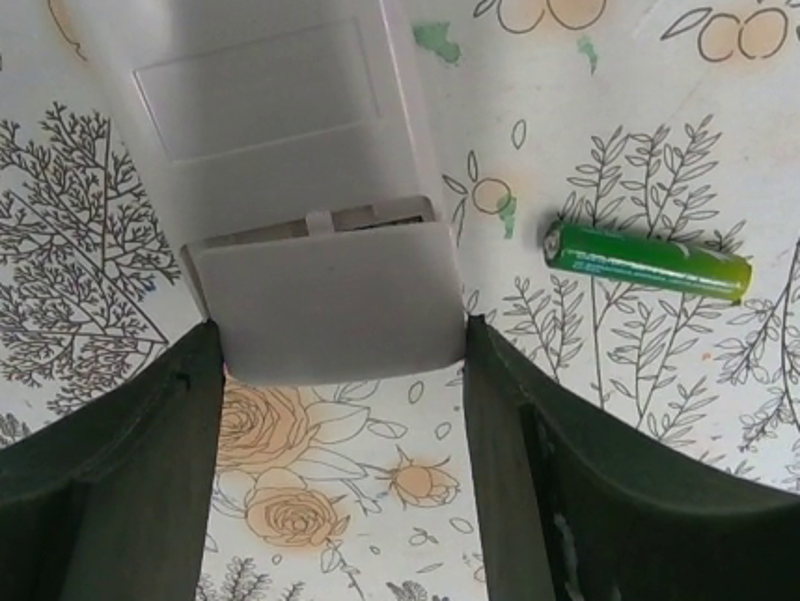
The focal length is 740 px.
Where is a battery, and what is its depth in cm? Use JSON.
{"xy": [633, 258], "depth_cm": 15.1}
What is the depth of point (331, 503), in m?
0.206
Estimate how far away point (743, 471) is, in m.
0.198
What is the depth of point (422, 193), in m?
0.130
